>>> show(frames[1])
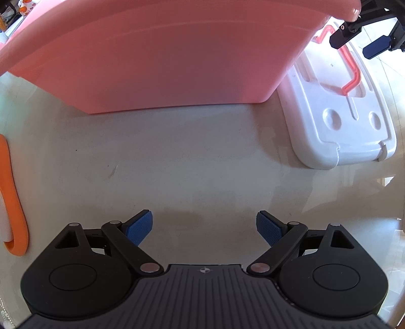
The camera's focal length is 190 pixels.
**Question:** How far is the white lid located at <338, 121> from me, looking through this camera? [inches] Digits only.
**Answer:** 7.1

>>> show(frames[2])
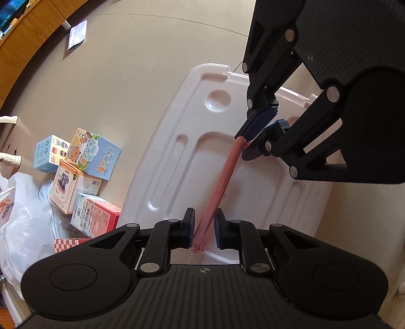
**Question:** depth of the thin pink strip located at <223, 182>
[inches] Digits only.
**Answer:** 6.2

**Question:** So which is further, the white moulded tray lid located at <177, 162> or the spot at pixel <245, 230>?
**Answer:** white moulded tray lid located at <177, 162>

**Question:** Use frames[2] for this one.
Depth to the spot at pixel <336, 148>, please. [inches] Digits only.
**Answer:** 2.8

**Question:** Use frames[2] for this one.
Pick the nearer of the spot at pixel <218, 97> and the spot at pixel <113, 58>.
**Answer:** spot at pixel <218, 97>

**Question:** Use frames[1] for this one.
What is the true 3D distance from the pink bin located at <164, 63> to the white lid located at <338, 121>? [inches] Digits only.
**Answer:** 8.0

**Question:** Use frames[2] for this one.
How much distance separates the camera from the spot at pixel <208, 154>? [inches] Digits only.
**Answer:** 7.6

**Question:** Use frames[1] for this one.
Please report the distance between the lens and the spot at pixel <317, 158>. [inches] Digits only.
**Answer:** 7.0

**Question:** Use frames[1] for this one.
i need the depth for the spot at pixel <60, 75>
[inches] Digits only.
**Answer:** 4.1

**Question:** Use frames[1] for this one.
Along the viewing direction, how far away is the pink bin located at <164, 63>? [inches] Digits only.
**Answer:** 4.7

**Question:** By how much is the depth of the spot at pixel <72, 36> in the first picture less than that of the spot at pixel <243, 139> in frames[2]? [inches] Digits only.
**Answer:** 3.6

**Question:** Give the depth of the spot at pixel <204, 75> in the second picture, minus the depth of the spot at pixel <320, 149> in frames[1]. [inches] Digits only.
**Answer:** 1.4

